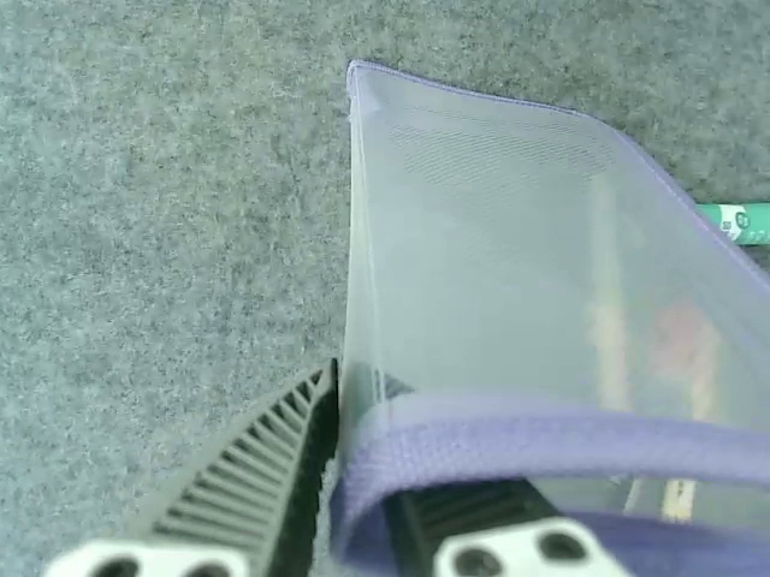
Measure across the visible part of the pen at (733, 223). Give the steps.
True span ≈ 1.7 cm
Edge pixels: (733, 204), (733, 241)
Span in pixels = 241 − 204 = 37 px
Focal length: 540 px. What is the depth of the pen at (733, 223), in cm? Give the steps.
Distance from the camera = focal length × true span ÷ span in pixels = 540 × 1.7 ÷ 37 = 24.8 cm
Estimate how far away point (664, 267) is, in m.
0.240
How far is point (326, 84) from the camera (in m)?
0.260
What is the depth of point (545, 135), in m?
0.251
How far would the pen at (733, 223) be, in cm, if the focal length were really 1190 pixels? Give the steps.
Distance from the camera = focal length × true span ÷ span in pixels = 1190 × 1.7 ÷ 37 = 54.7 cm
